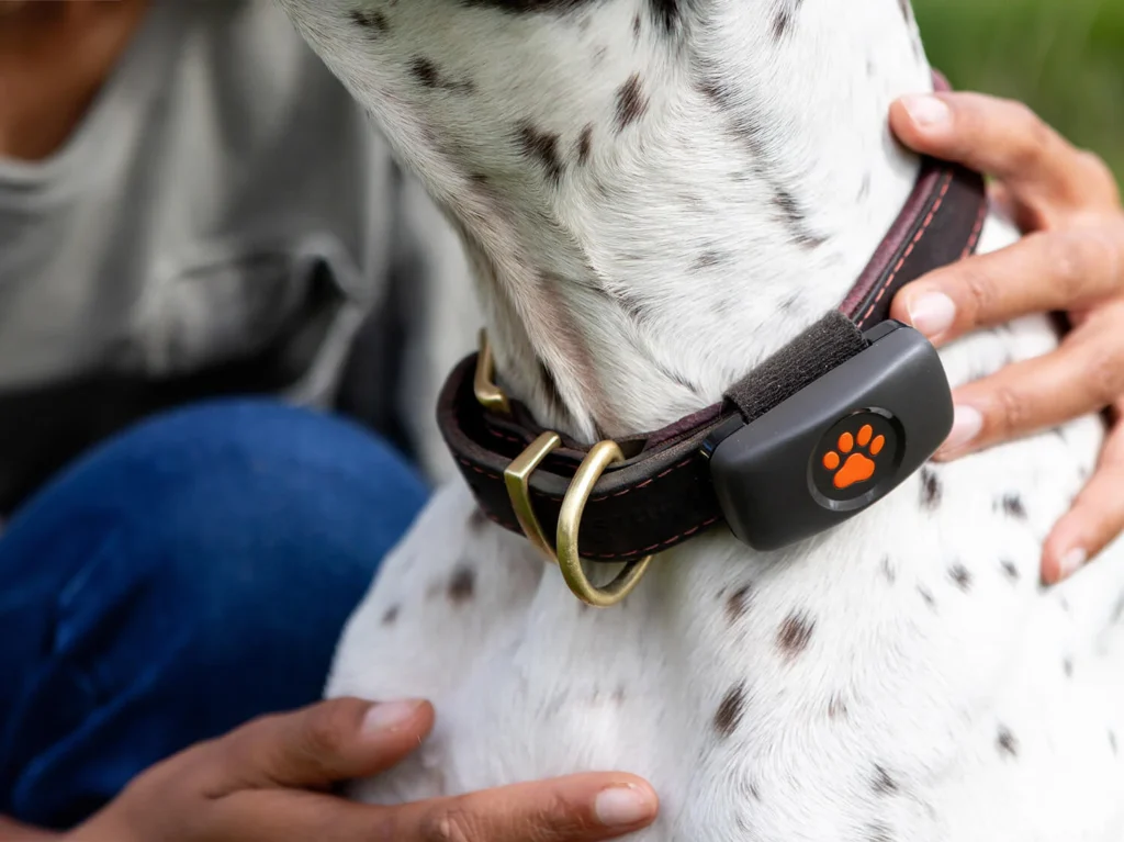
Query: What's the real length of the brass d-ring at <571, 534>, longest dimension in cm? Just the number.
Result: 3.6
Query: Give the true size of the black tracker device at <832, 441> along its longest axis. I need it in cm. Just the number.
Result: 5.9
